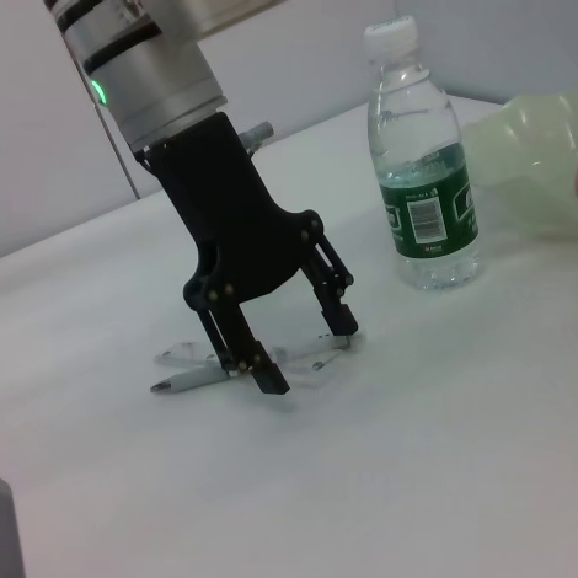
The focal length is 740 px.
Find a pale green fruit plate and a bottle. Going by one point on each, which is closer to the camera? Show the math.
Pale green fruit plate: at (526, 150), depth: about 63.7 cm
Bottle: at (412, 122), depth: about 46.7 cm
Depths: 46.7 < 63.7
Closer: bottle
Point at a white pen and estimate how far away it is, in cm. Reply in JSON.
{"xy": [207, 375], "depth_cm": 49.8}
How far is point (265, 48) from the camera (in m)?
0.906
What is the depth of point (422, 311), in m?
0.506
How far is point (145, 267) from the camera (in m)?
0.705
